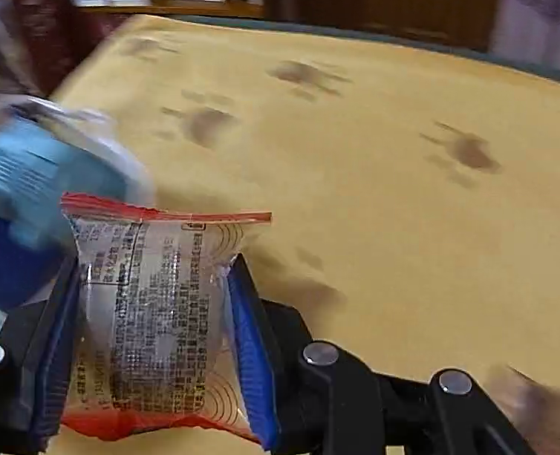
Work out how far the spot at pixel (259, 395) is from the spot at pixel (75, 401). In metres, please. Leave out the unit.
0.047
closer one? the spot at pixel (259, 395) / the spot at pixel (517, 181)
spot at pixel (259, 395)
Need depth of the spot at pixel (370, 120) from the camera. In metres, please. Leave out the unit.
0.373
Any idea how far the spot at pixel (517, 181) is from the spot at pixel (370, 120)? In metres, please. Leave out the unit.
0.136
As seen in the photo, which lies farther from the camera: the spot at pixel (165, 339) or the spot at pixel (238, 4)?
spot at pixel (238, 4)
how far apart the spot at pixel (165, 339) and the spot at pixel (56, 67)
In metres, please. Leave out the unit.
1.849
